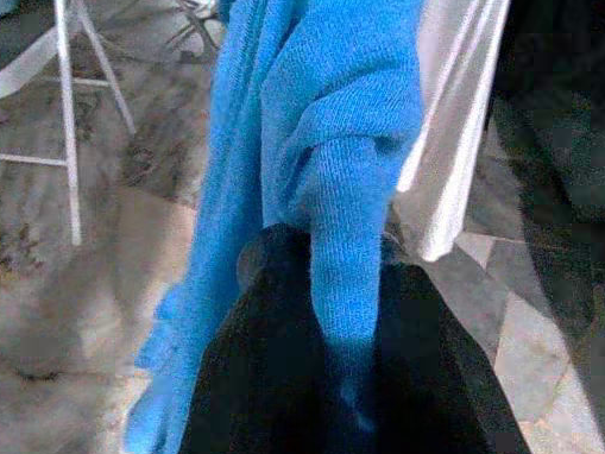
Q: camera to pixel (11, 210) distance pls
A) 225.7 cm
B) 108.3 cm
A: B
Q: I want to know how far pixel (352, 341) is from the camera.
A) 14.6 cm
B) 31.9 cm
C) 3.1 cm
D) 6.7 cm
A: D
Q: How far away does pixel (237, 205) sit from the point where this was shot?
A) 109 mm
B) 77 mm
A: A
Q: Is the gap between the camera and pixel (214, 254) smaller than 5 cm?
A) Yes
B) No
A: B
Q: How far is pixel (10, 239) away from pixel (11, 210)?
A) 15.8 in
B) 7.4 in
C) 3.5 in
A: C
